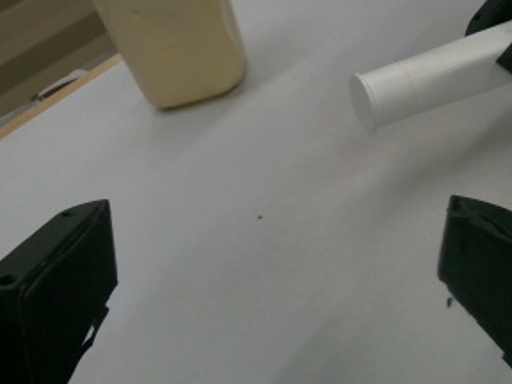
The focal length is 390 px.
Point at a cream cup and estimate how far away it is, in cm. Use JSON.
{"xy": [166, 34], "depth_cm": 26.3}
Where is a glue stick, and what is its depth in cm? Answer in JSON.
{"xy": [429, 72], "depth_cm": 15.7}
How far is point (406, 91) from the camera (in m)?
0.158
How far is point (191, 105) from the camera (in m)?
0.313
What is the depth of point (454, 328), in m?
0.138
